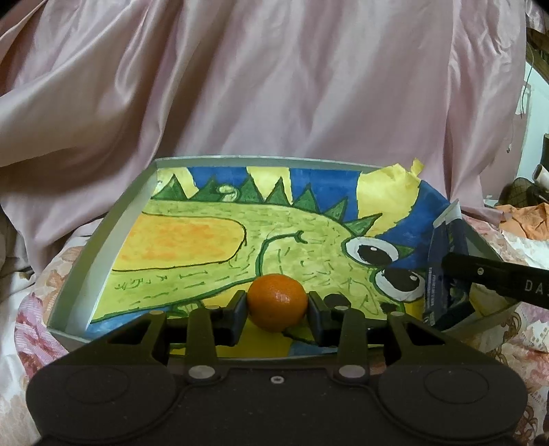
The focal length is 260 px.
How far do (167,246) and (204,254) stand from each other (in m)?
0.035

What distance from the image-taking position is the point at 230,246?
22.2 centimetres

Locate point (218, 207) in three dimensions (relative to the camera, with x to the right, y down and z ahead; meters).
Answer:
(-0.062, -0.031, 0.269)

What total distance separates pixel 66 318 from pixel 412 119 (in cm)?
55.0

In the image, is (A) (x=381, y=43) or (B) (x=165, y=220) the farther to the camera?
(A) (x=381, y=43)

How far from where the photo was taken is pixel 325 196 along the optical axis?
0.312 metres

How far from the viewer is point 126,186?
28.1 cm

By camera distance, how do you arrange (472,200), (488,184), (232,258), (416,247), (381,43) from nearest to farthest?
(232,258), (416,247), (381,43), (472,200), (488,184)

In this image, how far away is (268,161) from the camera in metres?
0.316

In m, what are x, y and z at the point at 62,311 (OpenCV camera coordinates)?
(-0.132, 0.046, 0.111)

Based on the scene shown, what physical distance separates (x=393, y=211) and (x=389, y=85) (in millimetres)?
225

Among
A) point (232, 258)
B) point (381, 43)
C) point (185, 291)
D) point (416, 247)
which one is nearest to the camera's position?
point (185, 291)

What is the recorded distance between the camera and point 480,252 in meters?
0.188

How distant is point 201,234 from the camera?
229 millimetres

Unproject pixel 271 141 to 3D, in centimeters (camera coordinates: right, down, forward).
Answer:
(-0.8, -14.5, 37.3)

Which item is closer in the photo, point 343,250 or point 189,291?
point 189,291

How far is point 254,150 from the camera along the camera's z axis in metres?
0.376

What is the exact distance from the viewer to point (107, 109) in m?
0.200

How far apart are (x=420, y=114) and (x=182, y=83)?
0.416 m

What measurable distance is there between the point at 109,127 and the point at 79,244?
0.130m

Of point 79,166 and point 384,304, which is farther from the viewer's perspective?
point 79,166

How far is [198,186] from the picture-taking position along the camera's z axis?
293mm

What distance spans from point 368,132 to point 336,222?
22.2 centimetres
